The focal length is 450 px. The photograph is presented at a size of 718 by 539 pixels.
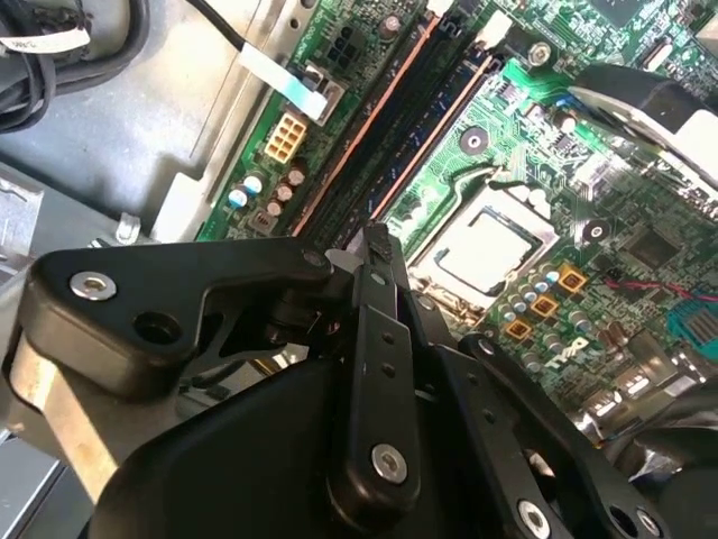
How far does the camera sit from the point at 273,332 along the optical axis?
10.8 centimetres

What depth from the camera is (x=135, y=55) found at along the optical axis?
183 mm

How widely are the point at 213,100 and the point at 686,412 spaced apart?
249 millimetres

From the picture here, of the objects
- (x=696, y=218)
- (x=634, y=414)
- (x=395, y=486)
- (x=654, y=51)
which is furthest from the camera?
(x=634, y=414)

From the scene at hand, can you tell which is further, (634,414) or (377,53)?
(634,414)

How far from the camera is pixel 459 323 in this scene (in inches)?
9.30

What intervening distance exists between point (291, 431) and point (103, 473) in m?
0.026

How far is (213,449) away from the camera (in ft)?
0.198

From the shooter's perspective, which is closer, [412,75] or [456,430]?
[456,430]

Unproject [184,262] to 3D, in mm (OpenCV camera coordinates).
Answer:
(-34, -1, 88)

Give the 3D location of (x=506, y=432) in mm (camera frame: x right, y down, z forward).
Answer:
(27, 30, 80)

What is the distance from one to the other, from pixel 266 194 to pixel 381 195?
0.056 meters

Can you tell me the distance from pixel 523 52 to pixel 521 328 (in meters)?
0.134

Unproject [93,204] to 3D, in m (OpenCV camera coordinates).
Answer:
(-0.136, -0.033, 0.227)

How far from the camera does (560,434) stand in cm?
9.4

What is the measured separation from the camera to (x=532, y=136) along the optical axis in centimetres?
18.6

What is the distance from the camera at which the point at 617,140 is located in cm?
18.5

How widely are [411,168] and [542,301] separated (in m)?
0.108

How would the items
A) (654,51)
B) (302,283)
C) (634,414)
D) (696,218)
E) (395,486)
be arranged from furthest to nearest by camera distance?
(634,414)
(696,218)
(654,51)
(302,283)
(395,486)

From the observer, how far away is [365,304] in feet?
0.333

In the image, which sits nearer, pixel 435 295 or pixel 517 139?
pixel 517 139

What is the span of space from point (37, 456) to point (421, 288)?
17.5cm

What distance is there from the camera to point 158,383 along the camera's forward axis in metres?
0.068
